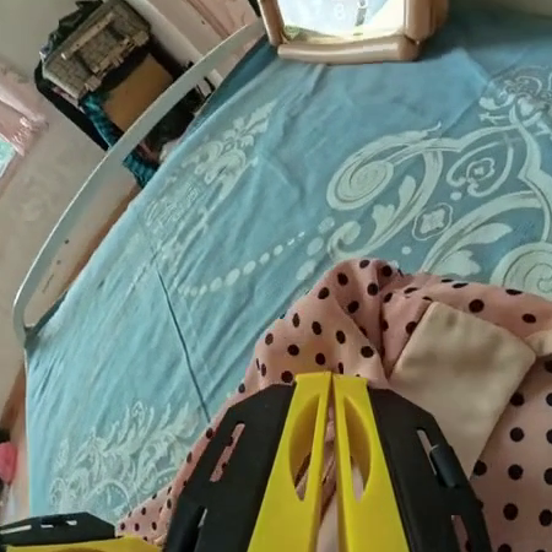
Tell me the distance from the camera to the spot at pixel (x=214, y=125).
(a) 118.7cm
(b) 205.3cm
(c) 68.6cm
c
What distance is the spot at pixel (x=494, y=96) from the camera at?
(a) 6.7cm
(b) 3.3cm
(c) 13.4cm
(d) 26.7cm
d
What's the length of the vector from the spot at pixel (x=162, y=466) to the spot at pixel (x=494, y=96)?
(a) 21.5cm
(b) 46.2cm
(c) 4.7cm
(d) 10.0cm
b
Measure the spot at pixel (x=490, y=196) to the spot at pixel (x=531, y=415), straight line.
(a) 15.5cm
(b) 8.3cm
a
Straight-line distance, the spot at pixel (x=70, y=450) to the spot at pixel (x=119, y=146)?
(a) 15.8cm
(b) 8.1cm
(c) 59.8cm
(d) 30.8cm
c
